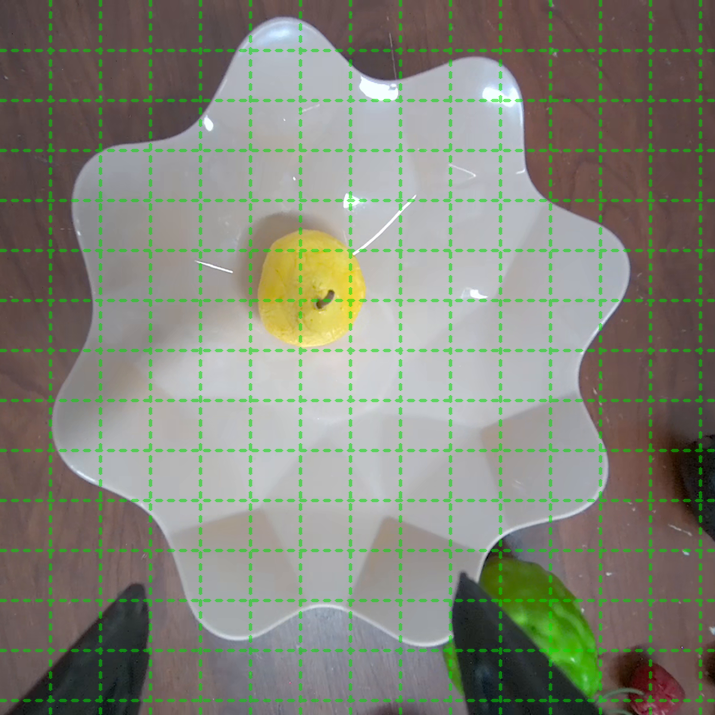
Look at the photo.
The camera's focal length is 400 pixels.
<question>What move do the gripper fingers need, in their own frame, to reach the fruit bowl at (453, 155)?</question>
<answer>right by 8.1 centimetres, up by 8.6 centimetres, forward by 17.1 centimetres</answer>
